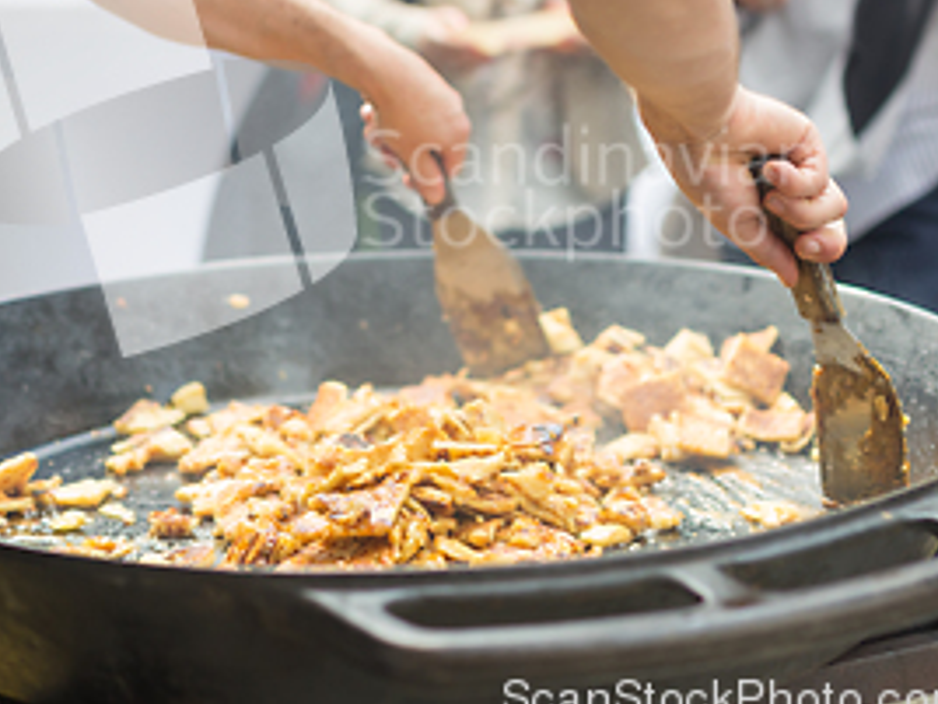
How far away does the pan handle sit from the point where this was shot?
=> 0.92 m
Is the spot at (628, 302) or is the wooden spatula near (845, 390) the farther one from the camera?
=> The spot at (628, 302)
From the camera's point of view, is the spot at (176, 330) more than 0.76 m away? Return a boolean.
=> True
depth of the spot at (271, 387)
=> 1.53 m
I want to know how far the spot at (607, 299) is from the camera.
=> 1.56 m
